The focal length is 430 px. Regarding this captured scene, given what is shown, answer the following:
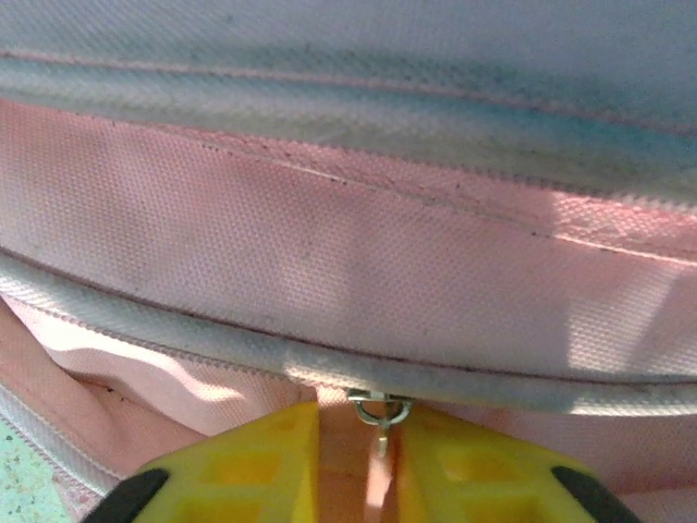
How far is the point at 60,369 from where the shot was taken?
0.333ft

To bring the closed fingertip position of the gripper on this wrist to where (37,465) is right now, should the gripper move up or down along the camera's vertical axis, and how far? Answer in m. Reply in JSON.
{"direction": "down", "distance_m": 0.048}

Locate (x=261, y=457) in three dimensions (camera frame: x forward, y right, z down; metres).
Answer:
(0.071, -0.015, 0.032)

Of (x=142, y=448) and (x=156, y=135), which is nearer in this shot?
(x=156, y=135)

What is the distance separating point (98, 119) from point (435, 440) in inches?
3.03

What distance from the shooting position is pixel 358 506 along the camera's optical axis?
86 mm

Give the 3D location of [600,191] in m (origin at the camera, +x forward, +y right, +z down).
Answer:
(0.061, 0.036, -0.011)

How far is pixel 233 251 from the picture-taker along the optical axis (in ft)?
0.219

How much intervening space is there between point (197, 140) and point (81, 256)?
2.7 centimetres

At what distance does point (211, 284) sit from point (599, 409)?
0.066m

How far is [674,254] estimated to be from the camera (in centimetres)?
6.6

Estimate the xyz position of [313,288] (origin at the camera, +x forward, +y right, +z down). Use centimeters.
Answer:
(6.8, -0.6, 0.4)

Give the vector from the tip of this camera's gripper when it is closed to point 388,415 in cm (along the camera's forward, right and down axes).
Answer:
(-1.6, 0.6, -0.7)

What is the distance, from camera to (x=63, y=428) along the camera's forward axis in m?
0.096

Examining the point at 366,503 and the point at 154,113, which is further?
the point at 366,503

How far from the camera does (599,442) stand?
0.085 metres

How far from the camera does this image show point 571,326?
0.227ft

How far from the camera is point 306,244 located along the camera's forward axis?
67mm

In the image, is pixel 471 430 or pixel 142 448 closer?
pixel 471 430

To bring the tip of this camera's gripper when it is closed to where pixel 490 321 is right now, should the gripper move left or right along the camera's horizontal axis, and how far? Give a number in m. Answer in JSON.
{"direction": "right", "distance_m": 0.021}

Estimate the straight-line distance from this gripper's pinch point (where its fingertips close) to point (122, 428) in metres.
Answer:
0.058

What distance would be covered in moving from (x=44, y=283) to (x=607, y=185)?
88mm

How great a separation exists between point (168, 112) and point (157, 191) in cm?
1.3

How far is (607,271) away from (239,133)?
6.2cm

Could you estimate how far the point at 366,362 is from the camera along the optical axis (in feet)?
0.227
